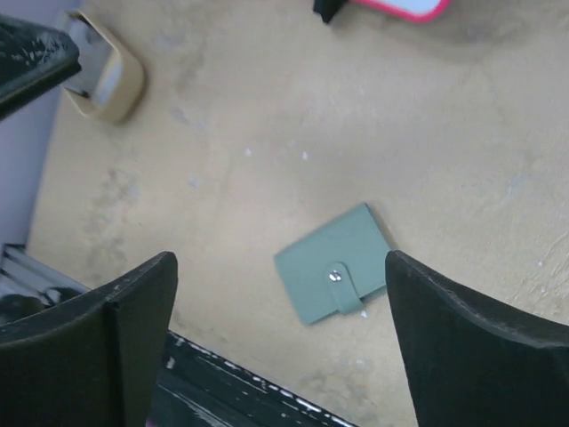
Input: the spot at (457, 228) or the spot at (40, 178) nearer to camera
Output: The spot at (457, 228).
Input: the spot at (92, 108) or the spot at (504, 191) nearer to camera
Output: The spot at (504, 191).
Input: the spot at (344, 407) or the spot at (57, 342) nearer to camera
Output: The spot at (57, 342).
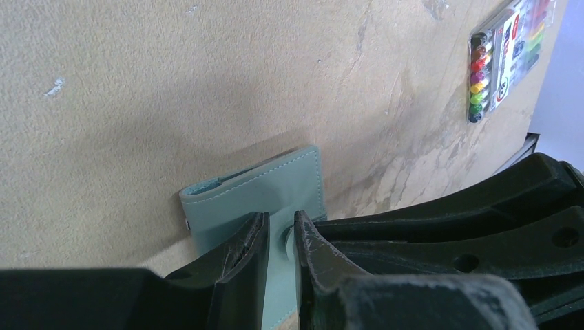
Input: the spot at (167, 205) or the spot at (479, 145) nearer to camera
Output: The spot at (167, 205).
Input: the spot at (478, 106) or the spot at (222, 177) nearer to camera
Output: The spot at (222, 177).
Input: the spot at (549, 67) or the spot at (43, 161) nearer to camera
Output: The spot at (43, 161).
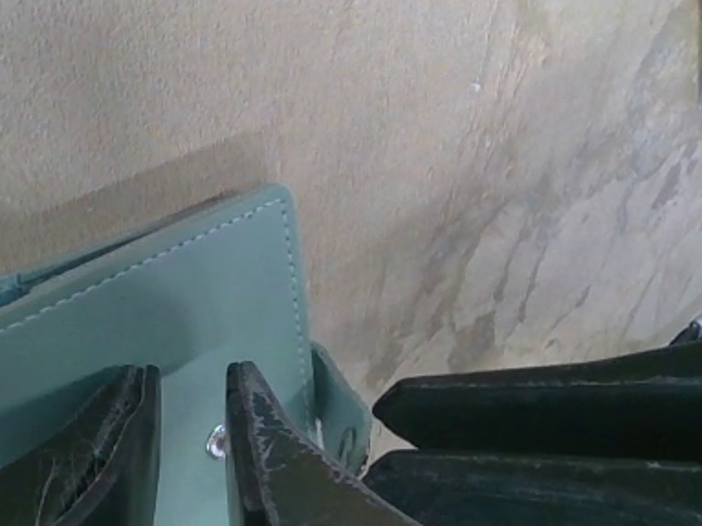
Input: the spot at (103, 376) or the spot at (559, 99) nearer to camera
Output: The spot at (103, 376).
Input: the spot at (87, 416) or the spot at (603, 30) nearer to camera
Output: The spot at (87, 416).
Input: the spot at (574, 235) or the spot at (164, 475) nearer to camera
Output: The spot at (164, 475).
